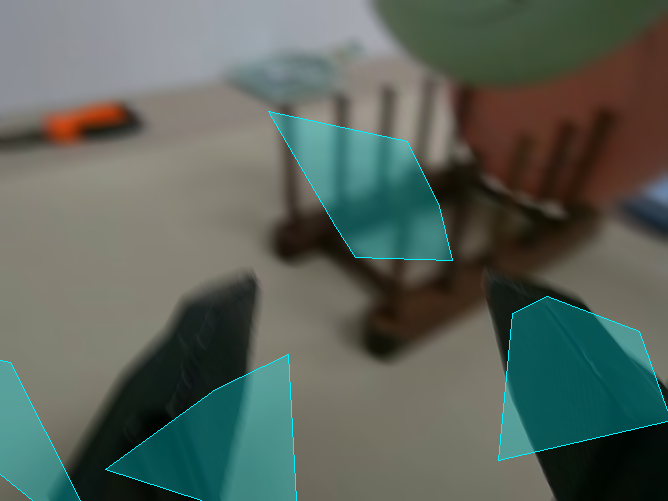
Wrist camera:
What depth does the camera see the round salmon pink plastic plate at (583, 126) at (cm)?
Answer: 24.0
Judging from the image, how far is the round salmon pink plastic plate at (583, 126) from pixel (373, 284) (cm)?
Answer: 15.6
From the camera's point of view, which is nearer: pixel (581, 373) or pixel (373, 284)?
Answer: pixel (581, 373)
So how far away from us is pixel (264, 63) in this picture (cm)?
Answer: 60.0
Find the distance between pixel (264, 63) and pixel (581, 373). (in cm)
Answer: 62.8
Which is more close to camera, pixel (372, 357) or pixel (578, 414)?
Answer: pixel (578, 414)
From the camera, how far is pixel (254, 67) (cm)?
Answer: 59.5
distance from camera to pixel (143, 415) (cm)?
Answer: 5.7
